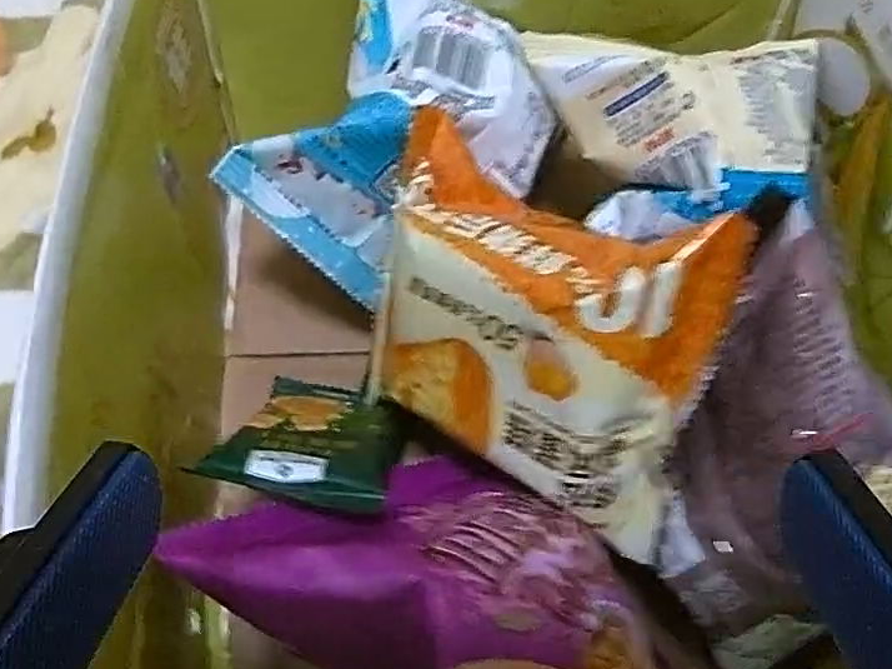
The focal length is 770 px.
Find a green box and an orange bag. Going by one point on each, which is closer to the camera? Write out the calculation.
Green box: at (175, 349), depth ≈ 21.4 cm
Orange bag: at (575, 335), depth ≈ 17.4 cm
Comparison: 17.4 < 21.4
Answer: orange bag
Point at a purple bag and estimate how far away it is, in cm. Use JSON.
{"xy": [460, 650], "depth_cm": 13.8}
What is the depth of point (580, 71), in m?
0.240
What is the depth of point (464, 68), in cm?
23.3
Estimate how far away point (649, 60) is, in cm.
23.6
